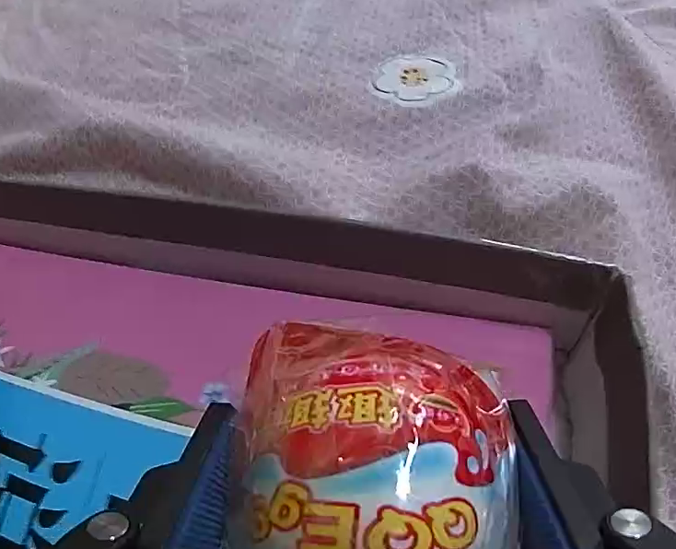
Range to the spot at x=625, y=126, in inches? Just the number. 7.8
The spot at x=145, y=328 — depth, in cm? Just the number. 16.3
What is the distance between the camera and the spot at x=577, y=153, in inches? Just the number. 7.5
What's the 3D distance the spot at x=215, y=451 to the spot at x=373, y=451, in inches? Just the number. 1.2
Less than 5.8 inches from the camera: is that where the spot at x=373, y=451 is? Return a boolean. true
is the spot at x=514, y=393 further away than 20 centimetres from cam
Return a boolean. false
